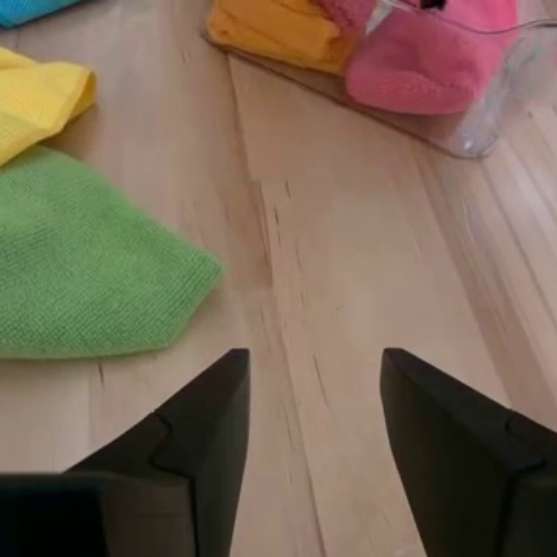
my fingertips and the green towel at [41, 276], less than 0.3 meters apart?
Yes

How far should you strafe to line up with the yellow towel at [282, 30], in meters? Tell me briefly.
Probably 0.006 meters to the left.

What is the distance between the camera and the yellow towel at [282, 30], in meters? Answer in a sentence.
That's 0.341 meters.

